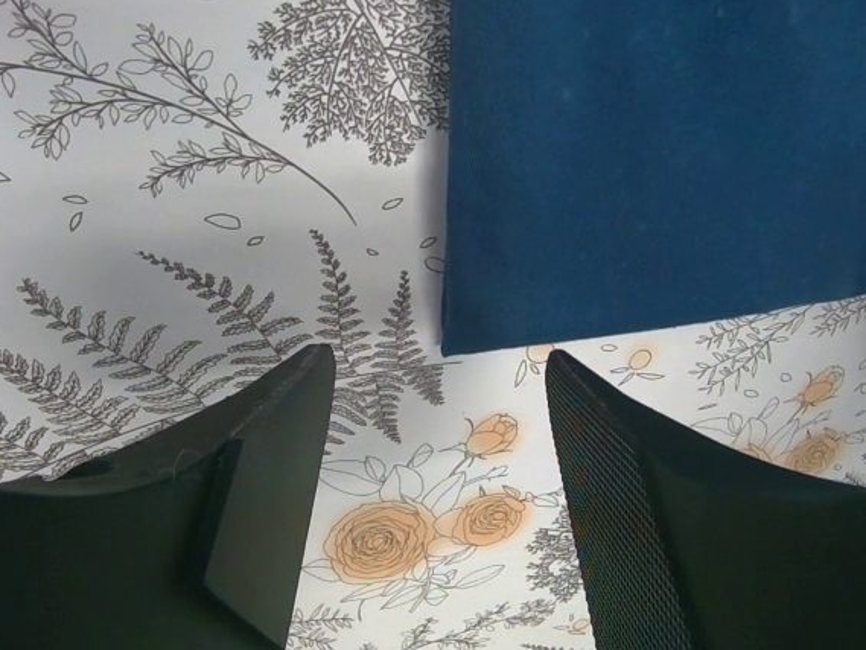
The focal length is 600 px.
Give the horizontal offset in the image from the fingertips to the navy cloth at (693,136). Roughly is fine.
Right 0.07m
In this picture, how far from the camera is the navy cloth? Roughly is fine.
0.16m
